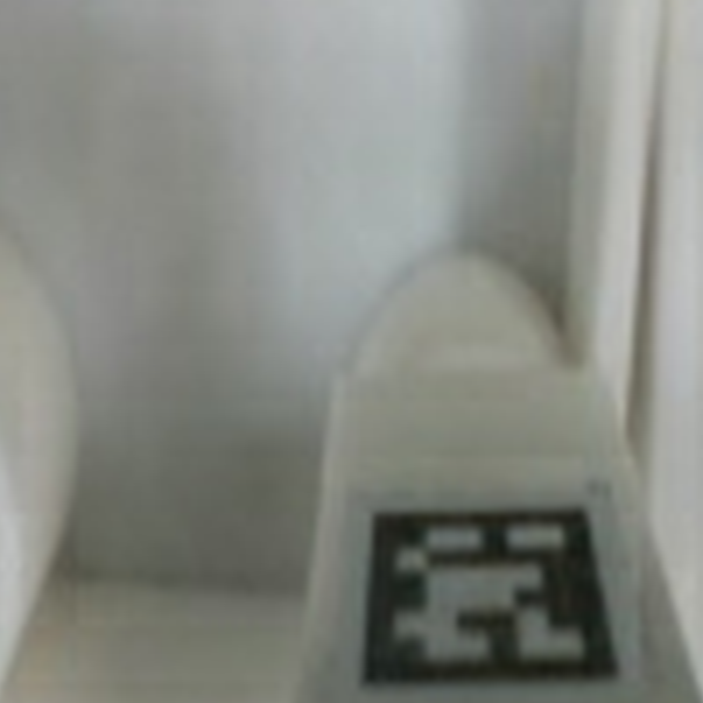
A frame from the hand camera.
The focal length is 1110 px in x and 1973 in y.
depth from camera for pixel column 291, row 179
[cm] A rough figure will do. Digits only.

15

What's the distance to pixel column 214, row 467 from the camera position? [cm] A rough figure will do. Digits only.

16

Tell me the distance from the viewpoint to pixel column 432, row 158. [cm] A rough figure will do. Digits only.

15

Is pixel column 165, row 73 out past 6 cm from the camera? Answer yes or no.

yes

